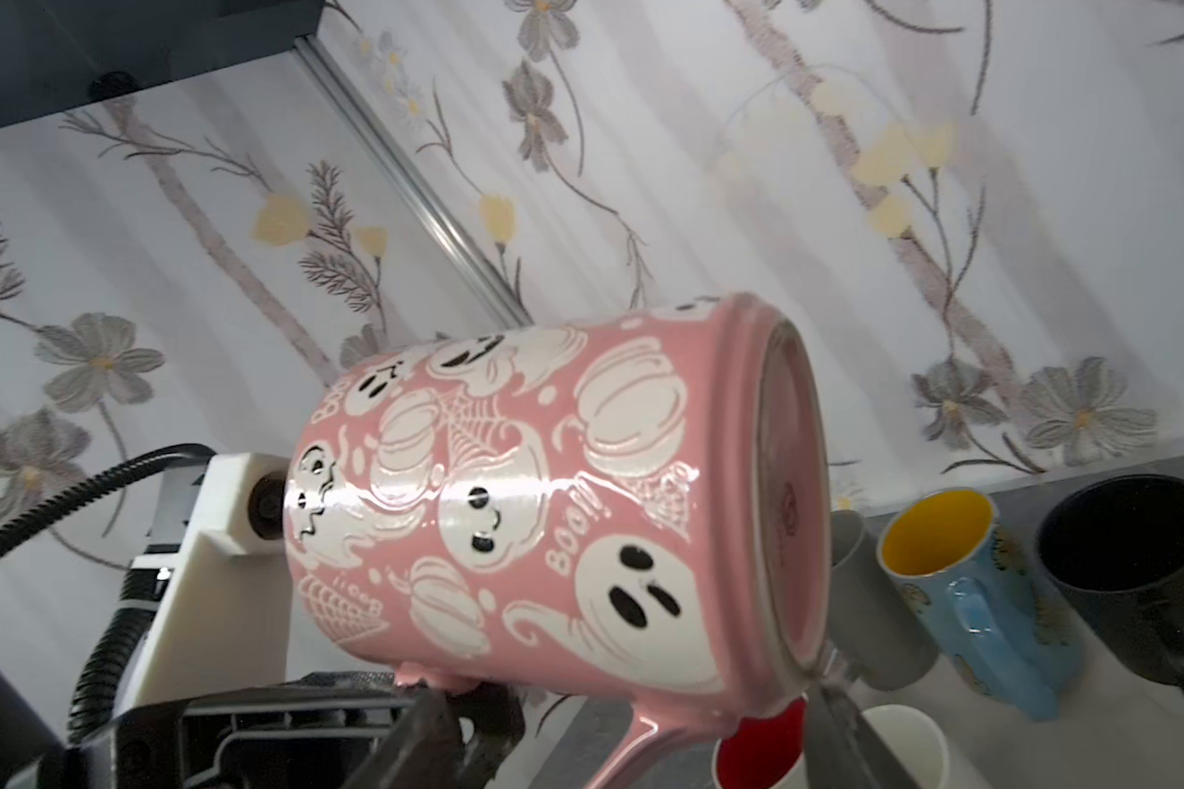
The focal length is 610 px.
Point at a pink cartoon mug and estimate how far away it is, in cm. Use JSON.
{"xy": [557, 497], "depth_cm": 10.3}
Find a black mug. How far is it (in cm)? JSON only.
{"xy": [1134, 541], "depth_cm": 36.3}
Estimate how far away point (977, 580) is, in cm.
37.4
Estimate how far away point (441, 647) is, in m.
0.125
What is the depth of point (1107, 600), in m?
0.313
